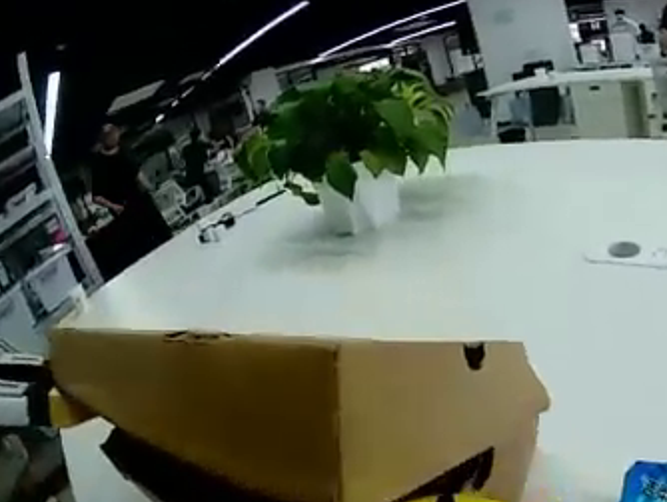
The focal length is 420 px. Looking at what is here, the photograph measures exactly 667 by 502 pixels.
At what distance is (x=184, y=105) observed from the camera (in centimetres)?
612.2

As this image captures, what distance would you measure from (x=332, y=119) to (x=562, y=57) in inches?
206.41

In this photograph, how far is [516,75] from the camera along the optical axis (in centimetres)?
469.2

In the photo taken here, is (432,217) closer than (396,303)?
No

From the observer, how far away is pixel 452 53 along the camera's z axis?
5539 millimetres

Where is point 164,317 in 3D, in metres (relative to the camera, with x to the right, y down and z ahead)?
(-0.350, 0.119, 0.805)

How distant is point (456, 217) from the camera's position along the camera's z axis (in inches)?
26.26

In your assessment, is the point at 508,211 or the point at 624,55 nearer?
the point at 508,211

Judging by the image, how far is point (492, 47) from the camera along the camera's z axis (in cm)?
490.6

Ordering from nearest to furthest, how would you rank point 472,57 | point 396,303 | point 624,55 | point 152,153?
point 396,303
point 624,55
point 472,57
point 152,153

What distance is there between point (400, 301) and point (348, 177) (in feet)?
0.714

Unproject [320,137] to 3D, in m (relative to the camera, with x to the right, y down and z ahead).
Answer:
(-0.026, -0.178, 0.646)

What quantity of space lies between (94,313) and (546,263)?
4.126ft

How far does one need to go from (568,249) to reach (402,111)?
32.8 cm

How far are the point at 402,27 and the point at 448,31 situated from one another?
0.686 meters

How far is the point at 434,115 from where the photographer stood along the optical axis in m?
0.713

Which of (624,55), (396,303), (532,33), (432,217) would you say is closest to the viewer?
(396,303)

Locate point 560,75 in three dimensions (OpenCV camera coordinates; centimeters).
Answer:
(181.7, -160.2, 303.0)

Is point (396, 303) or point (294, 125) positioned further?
point (294, 125)

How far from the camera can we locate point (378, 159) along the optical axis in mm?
644

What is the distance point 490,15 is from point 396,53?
1.551 meters

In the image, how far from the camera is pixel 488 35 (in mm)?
4862

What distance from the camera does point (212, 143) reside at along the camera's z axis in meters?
6.320
